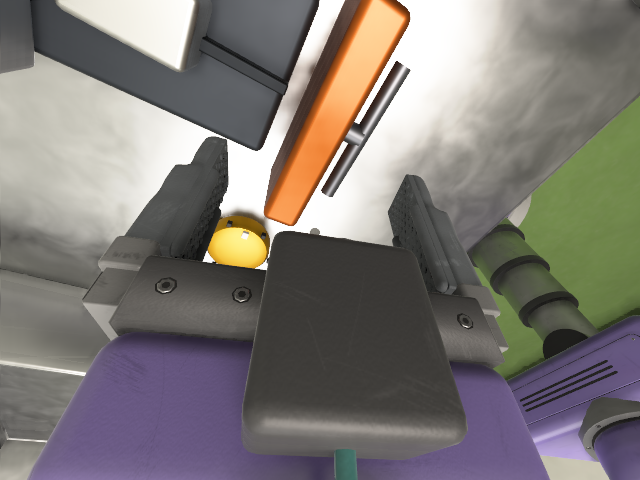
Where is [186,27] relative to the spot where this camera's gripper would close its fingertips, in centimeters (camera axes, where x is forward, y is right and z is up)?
(2.8, -8.6, 10.6)

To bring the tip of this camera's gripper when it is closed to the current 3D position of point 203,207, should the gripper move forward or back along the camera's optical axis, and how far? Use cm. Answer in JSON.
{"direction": "back", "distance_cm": 4.9}

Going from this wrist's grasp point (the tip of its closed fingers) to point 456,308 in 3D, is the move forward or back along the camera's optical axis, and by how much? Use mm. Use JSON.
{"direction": "back", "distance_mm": 75}

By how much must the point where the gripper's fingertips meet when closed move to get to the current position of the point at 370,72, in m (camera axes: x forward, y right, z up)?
(0.008, 0.032, 0.064)

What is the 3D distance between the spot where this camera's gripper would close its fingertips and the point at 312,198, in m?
0.215

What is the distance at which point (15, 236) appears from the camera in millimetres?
380

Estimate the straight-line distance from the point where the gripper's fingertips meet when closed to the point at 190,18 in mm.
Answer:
140

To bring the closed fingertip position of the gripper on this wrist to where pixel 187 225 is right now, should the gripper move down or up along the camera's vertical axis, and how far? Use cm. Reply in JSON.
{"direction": "down", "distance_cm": 2.9}

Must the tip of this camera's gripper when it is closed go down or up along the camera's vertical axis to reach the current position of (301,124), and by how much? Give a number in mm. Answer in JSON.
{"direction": "up", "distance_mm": 45}

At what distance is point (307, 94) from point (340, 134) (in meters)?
0.059

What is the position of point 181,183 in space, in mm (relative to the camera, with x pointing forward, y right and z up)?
(106, -53, 22)

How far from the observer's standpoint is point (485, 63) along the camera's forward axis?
0.922ft

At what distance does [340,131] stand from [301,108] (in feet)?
0.192

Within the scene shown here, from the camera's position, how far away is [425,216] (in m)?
0.126

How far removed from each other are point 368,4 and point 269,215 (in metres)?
0.145

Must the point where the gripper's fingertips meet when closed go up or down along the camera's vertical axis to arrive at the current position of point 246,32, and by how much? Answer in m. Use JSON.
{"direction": "up", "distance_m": 0.130}

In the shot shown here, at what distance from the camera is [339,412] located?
0.035 metres

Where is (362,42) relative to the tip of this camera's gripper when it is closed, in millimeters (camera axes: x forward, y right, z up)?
(-1, 26, 75)

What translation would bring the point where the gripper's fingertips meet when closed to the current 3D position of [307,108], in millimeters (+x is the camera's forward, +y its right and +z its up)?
(35, -6, 56)

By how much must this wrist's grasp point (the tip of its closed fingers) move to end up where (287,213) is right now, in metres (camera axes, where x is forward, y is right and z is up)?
(0.067, -0.024, -0.013)
